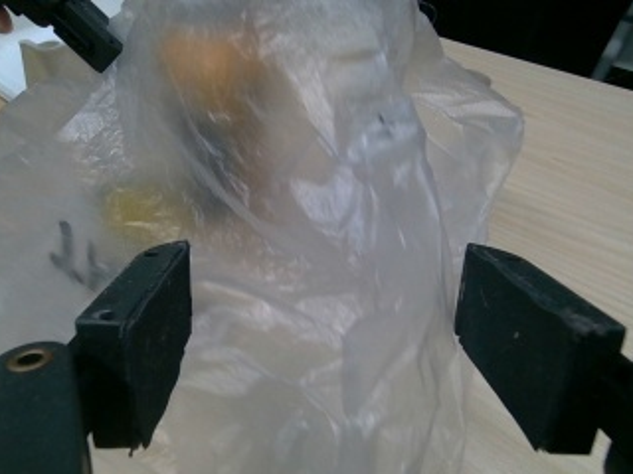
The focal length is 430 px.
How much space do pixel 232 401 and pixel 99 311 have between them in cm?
15.7

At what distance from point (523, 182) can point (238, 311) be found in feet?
0.808

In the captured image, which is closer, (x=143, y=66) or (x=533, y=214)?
(x=143, y=66)

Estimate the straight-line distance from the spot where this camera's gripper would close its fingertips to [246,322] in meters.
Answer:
0.131

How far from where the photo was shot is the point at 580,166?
363 millimetres

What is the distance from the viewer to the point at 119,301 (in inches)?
2.73

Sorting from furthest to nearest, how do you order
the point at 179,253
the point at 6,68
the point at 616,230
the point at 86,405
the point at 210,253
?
the point at 6,68
the point at 616,230
the point at 210,253
the point at 179,253
the point at 86,405

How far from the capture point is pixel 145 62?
235mm

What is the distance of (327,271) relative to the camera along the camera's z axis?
9.85 inches

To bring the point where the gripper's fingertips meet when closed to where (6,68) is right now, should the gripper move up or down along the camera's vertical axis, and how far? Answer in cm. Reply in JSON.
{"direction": "up", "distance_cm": 19.2}

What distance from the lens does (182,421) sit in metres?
0.202

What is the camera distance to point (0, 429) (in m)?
0.046

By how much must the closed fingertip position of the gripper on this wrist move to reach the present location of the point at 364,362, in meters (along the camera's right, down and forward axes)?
(0.024, 0.057, 0.107)

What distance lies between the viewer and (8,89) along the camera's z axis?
0.400 meters

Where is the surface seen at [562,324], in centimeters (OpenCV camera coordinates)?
(3.8, 1.4, 7.0)

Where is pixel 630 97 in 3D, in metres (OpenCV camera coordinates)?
(0.309, -0.138, 0.449)

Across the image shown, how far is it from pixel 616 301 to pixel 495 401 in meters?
0.110

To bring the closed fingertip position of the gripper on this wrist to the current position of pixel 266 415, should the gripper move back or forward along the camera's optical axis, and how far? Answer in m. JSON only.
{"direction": "forward", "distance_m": 0.090}

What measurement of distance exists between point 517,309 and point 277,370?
0.155m

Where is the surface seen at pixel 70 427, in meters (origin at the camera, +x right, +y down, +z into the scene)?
(-0.028, 0.022, 0.047)

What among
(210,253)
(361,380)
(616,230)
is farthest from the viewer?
(616,230)

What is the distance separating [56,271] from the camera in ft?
0.829

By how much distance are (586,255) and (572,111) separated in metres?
0.196

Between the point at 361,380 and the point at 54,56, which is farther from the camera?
the point at 54,56

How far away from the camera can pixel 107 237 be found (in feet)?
0.870

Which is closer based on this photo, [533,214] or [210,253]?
[210,253]
